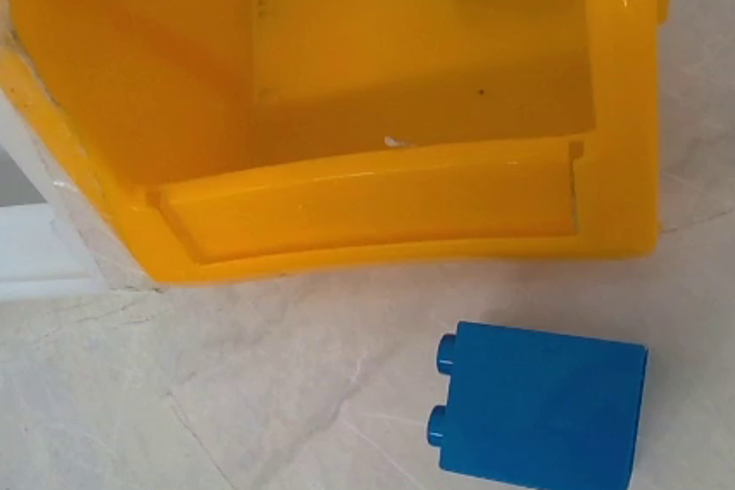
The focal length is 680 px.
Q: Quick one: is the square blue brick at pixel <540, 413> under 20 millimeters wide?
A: no
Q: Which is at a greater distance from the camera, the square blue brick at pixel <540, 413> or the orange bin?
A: the orange bin
